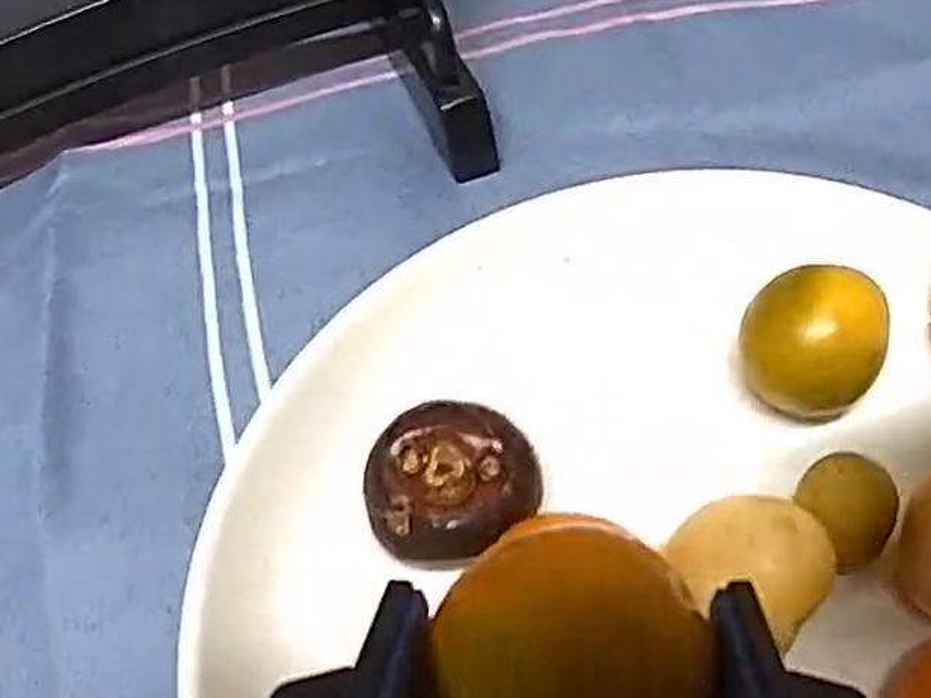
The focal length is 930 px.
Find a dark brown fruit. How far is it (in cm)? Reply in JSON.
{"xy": [450, 481], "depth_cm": 20.7}
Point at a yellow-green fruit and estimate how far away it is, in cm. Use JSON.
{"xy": [814, 339], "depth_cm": 21.9}
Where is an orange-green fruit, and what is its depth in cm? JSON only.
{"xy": [572, 694], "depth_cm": 10.4}
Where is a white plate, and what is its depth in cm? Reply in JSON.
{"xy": [565, 254], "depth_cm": 24.9}
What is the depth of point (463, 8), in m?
0.355
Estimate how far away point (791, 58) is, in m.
0.324
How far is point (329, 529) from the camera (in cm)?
21.1
